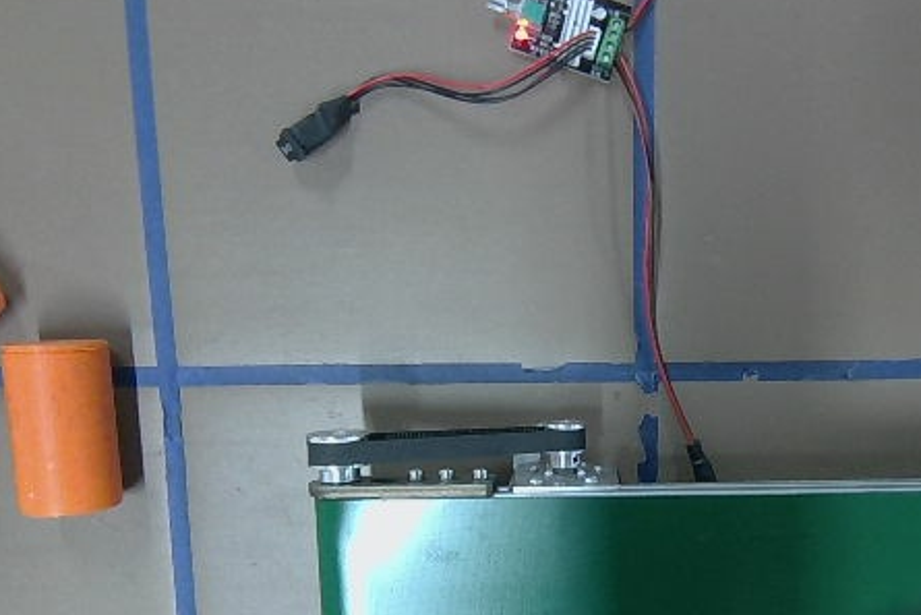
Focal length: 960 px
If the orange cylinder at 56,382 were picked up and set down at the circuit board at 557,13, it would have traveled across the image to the right.
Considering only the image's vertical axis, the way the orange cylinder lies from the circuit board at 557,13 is down.
